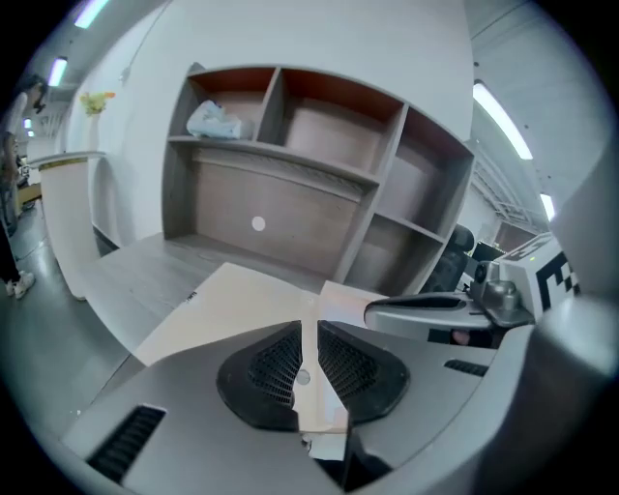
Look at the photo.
quick q: the spot at (313, 197) under 24 cm from the cam?
Answer:
Nope
Camera distance of the spot at (219, 144), in centimeters? Round it. Just the number.
Answer:
31
Which is nearest the camera out of the spot at (240, 272) and the spot at (299, 236)?
Answer:
spot at (240, 272)
Identify the one closer to the camera: the spot at (236, 243) or the spot at (375, 151).
Answer:
spot at (375, 151)
What distance is the spot at (196, 148) from the camera at, in centimeters? Round it. Just the number.
Answer:
38
